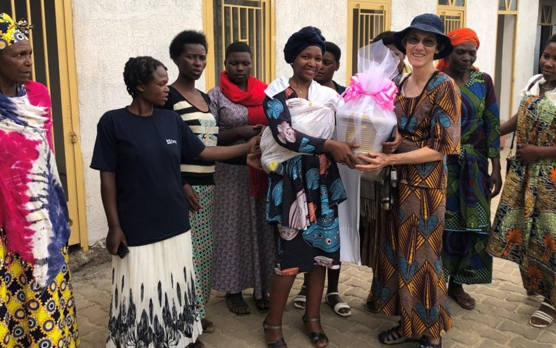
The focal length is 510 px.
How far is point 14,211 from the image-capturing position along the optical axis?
2.34 meters

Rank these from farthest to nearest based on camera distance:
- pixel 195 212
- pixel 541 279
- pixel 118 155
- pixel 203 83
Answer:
pixel 203 83 > pixel 541 279 > pixel 195 212 > pixel 118 155

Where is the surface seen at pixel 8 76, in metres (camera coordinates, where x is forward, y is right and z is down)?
(2.32, -1.25, -0.45)

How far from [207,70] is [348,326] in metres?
2.95

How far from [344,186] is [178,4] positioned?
273cm

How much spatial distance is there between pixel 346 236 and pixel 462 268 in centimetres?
105

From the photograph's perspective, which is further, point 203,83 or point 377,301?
point 203,83

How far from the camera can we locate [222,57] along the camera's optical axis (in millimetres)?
5612

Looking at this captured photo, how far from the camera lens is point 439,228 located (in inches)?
120

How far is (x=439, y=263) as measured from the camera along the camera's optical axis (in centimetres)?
310

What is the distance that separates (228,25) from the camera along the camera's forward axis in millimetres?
5450

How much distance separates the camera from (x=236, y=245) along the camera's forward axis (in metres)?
3.64

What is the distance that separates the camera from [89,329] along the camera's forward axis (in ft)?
11.7

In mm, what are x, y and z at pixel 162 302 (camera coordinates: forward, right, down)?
(2787, -633, 705)

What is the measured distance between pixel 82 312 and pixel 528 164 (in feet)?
11.3

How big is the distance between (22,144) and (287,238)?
153 cm

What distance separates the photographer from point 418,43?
9.68 ft

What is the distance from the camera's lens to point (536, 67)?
13941 millimetres

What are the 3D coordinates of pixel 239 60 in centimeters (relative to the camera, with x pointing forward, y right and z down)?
(341, -26, -77)

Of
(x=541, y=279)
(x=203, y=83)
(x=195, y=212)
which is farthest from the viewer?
(x=203, y=83)

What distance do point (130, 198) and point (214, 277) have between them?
126 cm

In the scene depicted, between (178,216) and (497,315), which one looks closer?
(178,216)

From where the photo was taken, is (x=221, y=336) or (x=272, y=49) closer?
(x=221, y=336)
